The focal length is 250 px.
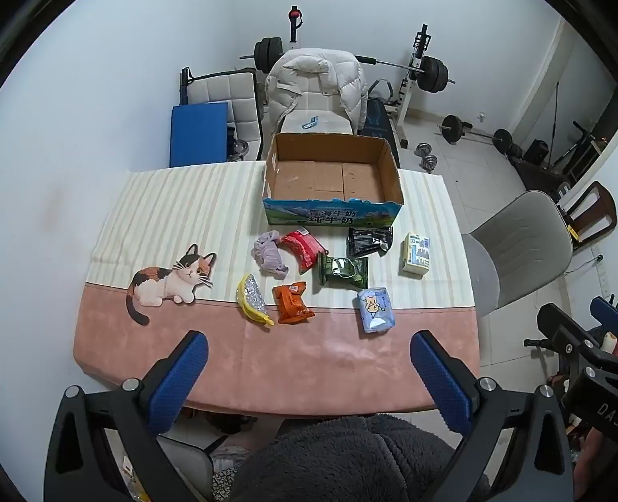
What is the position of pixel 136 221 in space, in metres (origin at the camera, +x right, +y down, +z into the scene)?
(-0.555, -0.099, 0.639)

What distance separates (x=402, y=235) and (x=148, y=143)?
1068 mm

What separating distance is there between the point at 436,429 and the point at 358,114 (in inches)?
75.92

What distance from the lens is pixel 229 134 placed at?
3.897ft

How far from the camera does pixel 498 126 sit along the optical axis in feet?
6.170

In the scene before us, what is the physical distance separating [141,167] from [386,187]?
0.964m

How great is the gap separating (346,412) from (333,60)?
161.5 centimetres

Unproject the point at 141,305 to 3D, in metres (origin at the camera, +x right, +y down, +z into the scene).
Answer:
(-0.445, 0.143, 0.527)

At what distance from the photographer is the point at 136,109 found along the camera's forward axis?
674 mm

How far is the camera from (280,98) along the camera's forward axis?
130.3cm

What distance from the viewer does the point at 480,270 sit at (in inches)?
35.30

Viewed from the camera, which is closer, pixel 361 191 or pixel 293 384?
pixel 293 384

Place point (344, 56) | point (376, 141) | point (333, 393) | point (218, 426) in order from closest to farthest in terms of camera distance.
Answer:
1. point (333, 393)
2. point (376, 141)
3. point (218, 426)
4. point (344, 56)

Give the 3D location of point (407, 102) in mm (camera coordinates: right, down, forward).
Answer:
(864, -1311, 1724)

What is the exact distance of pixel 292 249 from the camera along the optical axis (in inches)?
23.79

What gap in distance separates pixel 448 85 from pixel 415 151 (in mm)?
902

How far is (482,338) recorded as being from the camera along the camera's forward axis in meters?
1.151

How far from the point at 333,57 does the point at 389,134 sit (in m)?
0.775

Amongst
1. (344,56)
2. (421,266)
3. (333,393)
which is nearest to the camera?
(333,393)

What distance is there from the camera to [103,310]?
509 mm

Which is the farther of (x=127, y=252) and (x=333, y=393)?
(x=127, y=252)

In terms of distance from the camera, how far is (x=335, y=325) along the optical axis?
530mm

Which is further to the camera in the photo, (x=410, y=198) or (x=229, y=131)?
(x=229, y=131)
